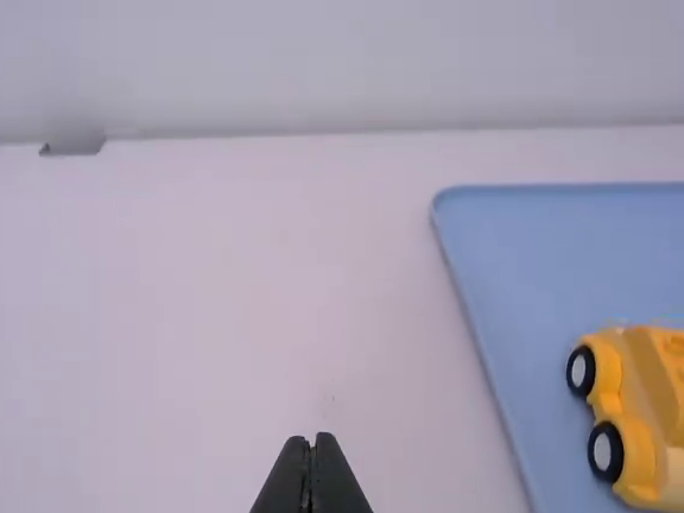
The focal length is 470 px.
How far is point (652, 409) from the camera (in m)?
0.21
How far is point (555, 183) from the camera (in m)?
0.41
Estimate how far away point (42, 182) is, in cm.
44.7
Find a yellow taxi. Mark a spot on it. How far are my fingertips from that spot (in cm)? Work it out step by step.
Where the fingertips would meet: pixel (312, 461), depth ≈ 9.5 cm
Yellow taxi: pixel (640, 410), depth ≈ 21.3 cm
Ahead = object depth - fingertip depth = 21.3 - 9.5 = 11.8 cm
Right of the fingertips ≈ 15.3 cm
Down from the fingertips ≈ 2.1 cm
Total distance = √(ahead² + right² + down²) = √(11.8² + 15.3² + 2.1²) = 19.4 cm
